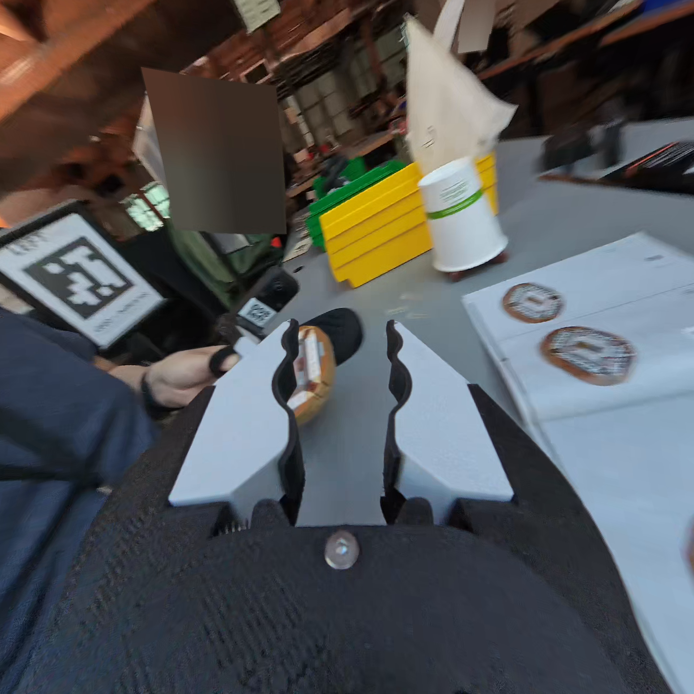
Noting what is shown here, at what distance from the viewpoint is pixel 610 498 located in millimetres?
160

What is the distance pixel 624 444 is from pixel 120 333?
0.98m

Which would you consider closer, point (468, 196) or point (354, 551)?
point (354, 551)

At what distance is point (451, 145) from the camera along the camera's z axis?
1.484 feet

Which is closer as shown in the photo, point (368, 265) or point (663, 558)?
point (663, 558)

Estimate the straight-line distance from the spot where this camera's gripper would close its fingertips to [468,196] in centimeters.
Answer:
27.5

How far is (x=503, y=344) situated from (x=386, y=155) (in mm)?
1921

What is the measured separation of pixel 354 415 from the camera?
0.30m

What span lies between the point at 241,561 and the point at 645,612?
0.19 m

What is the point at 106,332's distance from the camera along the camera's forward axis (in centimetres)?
75.4

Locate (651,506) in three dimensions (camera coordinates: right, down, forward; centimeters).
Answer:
(15.7, 8.2, 15.0)

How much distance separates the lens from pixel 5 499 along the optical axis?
21.1 cm

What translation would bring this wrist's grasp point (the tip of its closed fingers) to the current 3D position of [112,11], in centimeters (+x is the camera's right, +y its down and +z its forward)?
(-270.0, -385.6, 320.3)

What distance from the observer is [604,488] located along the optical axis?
0.16m

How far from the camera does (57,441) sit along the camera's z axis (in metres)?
0.25

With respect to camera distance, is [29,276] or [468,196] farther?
[29,276]

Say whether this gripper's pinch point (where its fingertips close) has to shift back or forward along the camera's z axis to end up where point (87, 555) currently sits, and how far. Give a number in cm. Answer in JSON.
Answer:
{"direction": "back", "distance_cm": 10.0}

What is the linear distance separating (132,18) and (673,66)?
5266 mm

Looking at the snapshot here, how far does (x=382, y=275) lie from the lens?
513mm

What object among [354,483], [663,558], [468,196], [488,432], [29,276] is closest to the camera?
[488,432]

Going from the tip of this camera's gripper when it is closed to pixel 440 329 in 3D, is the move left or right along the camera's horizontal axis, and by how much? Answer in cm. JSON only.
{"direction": "right", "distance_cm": 10.8}

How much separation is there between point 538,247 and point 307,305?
38.1cm

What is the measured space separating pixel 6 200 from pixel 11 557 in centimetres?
756.2

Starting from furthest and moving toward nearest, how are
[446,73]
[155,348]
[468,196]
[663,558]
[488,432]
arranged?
[155,348] → [446,73] → [468,196] → [663,558] → [488,432]

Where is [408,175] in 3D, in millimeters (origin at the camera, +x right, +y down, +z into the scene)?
(128, -355, 604)

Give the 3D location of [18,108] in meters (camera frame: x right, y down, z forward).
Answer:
(-4.192, -3.045, 3.713)

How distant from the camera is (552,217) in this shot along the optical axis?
39.7 centimetres
